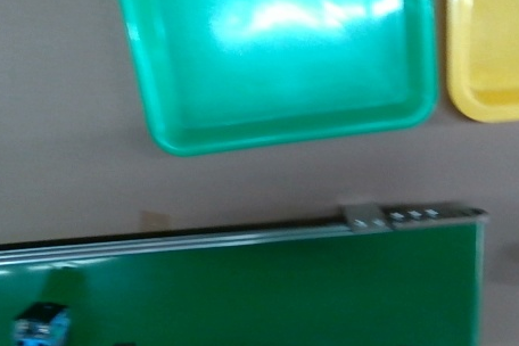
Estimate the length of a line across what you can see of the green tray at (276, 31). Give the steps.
True size ≈ 25.1 cm
Opposite edges: (130, 39), (434, 27)
Apparent size = √((434 - 130)² + (39 - 27)²) = 304 px
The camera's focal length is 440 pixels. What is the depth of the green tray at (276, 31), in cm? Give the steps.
Depth = focal length · true size / apparent size = 440 · 25.1 / 304 = 36.3 cm
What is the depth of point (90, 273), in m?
0.378
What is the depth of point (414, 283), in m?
0.381
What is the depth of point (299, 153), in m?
0.416
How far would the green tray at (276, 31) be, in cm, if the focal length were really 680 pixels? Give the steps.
Depth = focal length · true size / apparent size = 680 · 25.1 / 304 = 56.1 cm
